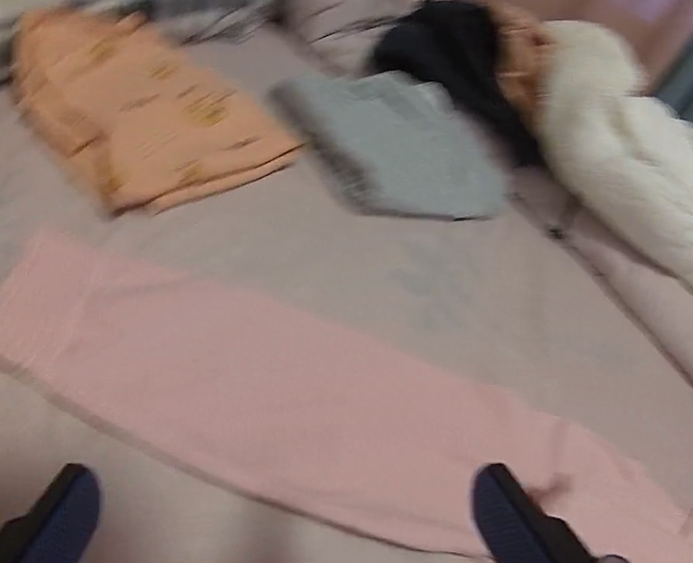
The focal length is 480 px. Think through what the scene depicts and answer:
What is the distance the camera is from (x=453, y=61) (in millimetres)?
538

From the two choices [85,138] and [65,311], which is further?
[85,138]

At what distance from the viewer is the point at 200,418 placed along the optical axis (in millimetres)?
215

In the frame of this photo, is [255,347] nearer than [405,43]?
Yes

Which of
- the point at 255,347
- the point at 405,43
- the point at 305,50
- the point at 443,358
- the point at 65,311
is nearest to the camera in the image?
the point at 65,311

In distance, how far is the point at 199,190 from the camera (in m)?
0.306

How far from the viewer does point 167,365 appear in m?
0.225

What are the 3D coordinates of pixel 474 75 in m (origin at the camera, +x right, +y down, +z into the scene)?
(0.159, -0.253, 0.532)

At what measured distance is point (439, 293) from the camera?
37.4 cm

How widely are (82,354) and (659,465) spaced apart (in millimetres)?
508

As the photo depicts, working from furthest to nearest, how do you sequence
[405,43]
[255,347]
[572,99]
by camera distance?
[405,43] → [572,99] → [255,347]

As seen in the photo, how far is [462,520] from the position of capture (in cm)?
24.3

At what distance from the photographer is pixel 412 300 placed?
0.351m

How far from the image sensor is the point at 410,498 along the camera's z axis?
239 mm

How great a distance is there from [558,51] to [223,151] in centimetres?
41.8

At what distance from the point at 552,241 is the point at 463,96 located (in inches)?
8.33

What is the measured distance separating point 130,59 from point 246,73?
164mm

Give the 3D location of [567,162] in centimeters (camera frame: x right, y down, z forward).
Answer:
(26.2, -14.6, 51.2)

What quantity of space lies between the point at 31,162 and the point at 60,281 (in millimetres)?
112

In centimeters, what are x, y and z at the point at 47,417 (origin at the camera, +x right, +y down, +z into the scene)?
(-13.3, 5.8, 17.6)

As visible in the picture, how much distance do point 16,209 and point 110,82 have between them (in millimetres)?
135

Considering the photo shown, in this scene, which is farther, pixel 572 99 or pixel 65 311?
pixel 572 99

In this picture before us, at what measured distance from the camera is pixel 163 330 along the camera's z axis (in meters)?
0.237
